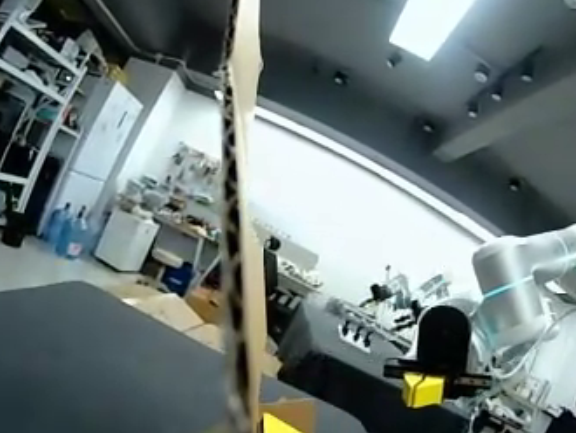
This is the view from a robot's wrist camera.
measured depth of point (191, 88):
5.20 m
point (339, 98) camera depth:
4.73 m
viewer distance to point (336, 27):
3.55 m
